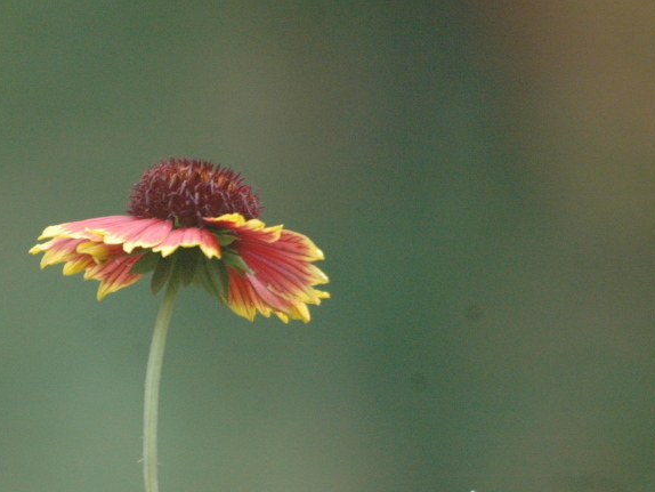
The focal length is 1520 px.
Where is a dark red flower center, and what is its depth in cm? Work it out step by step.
Position in the image: (192, 193)
Endpoints: (129, 192), (258, 195)
Apparent span = sqrt((258 - 129)**2 + (195 - 192)**2) = 129 px
True span ~ 2.6 cm
Depth = focal length * true span / apparent span = 1520 * 2.6 / 129 = 30.6 cm
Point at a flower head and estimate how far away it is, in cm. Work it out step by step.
Position in the image: (193, 243)
Endpoints: (48, 227), (325, 276)
Apparent span = sqrt((325 - 48)**2 + (276 - 227)**2) = 281 px
True span ~ 5.5 cm
Depth = focal length * true span / apparent span = 1520 * 5.5 / 281 = 29.8 cm
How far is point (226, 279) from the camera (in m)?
0.30
